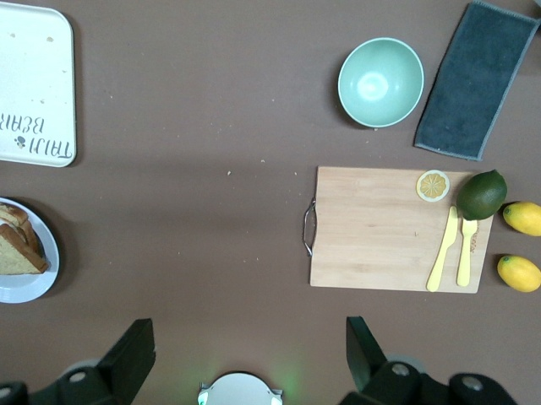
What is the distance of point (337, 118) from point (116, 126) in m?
0.399

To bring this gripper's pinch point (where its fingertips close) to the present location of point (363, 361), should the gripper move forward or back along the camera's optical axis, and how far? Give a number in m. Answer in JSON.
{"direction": "back", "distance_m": 0.045}

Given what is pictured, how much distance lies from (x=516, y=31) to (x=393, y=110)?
23.2cm

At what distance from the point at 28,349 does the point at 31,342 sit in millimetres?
23

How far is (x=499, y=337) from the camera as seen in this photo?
66.6 centimetres

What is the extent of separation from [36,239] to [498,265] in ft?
2.890

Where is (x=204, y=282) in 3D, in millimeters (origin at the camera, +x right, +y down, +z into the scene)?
(-138, 159, 662)

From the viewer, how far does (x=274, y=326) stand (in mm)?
680

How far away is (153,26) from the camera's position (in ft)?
1.796

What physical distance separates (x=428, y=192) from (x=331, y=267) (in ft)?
0.739

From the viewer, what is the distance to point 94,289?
2.219 feet

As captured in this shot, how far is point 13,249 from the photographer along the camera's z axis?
1.894ft

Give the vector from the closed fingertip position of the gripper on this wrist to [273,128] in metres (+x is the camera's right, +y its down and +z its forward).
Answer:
(0.013, -0.193, 0.418)

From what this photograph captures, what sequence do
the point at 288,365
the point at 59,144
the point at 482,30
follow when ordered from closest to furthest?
the point at 482,30 < the point at 59,144 < the point at 288,365

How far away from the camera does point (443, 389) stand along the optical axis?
3.96 inches

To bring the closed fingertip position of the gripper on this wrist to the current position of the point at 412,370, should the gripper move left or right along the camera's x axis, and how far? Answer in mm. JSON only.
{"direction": "right", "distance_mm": 55}

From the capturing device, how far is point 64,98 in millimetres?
579

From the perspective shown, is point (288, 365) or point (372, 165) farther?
point (288, 365)

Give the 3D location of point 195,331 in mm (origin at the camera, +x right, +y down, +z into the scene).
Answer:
(-162, 271, 690)

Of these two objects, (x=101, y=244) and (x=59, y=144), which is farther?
(x=101, y=244)

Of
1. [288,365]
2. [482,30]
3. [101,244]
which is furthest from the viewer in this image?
[288,365]

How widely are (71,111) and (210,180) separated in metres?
0.277

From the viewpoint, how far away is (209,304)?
26.51 inches

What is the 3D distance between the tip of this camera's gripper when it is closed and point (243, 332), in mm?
566

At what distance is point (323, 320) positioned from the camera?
67.2 centimetres

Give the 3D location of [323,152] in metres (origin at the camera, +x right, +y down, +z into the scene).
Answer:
(0.092, -0.093, 0.589)

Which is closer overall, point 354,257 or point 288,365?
point 354,257
